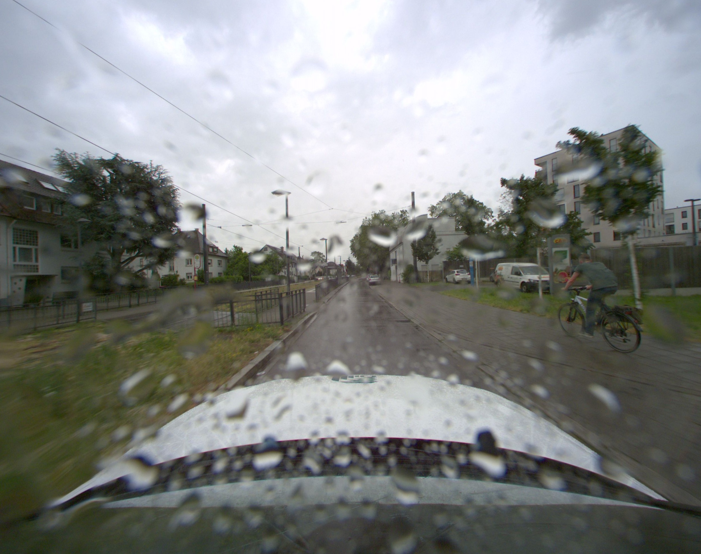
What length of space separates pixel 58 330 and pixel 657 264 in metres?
26.5

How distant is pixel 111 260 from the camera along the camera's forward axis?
23.0m

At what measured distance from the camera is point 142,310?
47.4 ft

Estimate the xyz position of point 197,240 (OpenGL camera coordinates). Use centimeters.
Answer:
(-3244, 757, -5767)

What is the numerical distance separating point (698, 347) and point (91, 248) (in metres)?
37.0

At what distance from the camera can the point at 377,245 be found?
5846cm

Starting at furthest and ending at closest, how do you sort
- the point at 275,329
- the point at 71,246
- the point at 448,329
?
the point at 71,246, the point at 448,329, the point at 275,329

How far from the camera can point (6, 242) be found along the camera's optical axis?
19260 mm

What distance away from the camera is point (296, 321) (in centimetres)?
821

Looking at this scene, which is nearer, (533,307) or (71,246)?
(533,307)

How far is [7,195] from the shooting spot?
20.5m

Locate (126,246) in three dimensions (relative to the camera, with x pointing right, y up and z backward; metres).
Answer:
(-19.81, 2.68, -24.06)

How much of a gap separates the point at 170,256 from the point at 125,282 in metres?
4.61

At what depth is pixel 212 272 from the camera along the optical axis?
59312 mm

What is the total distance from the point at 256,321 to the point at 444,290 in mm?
14788

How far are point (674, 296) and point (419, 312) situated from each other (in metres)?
11.7

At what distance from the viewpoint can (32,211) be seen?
69.8ft

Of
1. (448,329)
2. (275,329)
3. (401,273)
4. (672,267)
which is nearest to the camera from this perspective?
(275,329)

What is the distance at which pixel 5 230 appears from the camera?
759 inches

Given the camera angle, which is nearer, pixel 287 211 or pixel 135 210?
pixel 287 211

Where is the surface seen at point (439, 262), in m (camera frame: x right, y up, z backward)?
(12.43, 1.94, -37.52)

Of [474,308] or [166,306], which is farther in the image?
[166,306]

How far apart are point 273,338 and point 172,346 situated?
2.13 m
